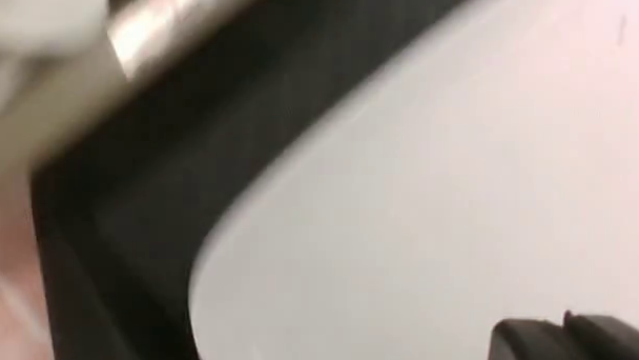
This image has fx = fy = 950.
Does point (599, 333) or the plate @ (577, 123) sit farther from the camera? The plate @ (577, 123).
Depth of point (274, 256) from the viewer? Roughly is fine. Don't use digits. Twenty-eight centimetres.
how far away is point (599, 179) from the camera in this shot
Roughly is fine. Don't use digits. Thirty centimetres.
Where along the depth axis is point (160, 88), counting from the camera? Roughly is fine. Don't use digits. Twenty-eight centimetres.
